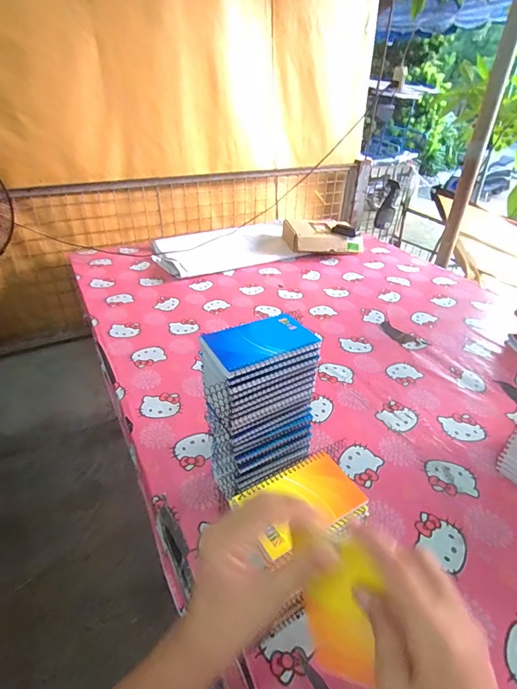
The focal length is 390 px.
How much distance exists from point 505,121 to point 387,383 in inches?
82.23

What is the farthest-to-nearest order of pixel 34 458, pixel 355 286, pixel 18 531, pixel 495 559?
pixel 34 458 → pixel 18 531 → pixel 355 286 → pixel 495 559

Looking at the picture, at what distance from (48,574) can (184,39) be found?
1.980 m

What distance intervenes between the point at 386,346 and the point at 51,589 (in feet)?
4.632

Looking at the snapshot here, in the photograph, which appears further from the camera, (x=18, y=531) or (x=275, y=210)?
(x=275, y=210)

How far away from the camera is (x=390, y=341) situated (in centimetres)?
101.7

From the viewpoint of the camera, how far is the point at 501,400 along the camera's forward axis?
83.6 cm

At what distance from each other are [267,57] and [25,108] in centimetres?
98.3

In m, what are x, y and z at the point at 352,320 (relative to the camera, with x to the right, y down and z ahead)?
(0.269, -0.069, 1.108)

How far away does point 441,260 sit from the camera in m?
1.670

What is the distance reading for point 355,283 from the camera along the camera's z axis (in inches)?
51.55

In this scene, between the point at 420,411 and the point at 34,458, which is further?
the point at 34,458

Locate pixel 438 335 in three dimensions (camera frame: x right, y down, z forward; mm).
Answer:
(489, -26, 1046)

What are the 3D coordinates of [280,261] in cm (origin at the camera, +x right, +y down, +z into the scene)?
(8.1, -31.0, 144.7)

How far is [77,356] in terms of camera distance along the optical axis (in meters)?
1.775

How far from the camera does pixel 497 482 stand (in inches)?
26.10

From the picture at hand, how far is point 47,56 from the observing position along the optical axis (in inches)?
47.05

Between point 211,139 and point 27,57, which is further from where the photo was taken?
point 211,139

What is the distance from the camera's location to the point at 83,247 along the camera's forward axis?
1.501 m

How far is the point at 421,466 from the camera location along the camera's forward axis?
685 millimetres

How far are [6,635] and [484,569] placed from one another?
148.5cm

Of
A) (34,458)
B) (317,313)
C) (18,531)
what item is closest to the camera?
(317,313)

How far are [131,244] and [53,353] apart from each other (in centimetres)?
61.5
